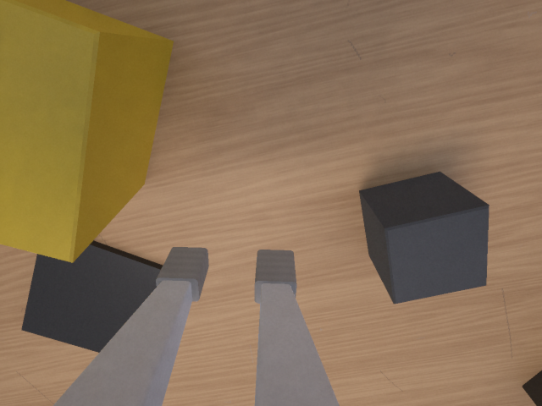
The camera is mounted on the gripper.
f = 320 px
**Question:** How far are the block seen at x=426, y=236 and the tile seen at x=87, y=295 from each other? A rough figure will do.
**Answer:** 149 mm

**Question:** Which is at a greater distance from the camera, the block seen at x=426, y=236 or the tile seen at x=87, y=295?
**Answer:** The tile

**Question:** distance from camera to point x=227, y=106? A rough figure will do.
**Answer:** 121 mm

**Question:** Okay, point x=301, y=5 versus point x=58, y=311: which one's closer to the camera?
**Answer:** Point x=301, y=5

